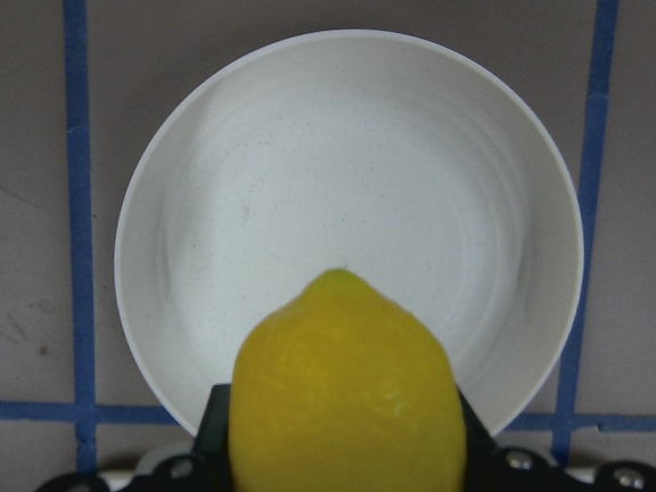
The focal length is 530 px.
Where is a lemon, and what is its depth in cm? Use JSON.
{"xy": [345, 403], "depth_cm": 11.0}
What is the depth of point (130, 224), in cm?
21.9
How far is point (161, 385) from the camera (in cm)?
22.9
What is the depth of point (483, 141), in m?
0.233
